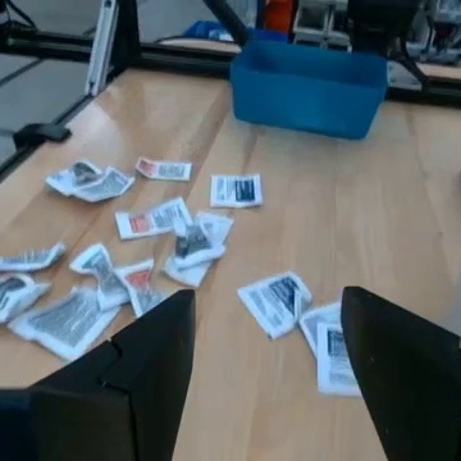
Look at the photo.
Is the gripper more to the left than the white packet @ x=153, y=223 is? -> no
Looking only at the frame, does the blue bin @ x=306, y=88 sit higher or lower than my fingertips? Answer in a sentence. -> In the frame, the blue bin @ x=306, y=88 appears higher than the fingertips.
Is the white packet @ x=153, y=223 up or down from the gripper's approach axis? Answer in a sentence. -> In the gripper frame, pointing straight at the white packet @ x=153, y=223 requires the gripper to move down.
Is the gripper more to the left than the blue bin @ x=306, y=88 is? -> yes
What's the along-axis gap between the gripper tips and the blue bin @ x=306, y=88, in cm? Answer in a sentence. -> The approach depth from the fingertips to the blue bin @ x=306, y=88 is about 40.4 cm.
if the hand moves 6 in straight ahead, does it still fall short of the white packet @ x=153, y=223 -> yes
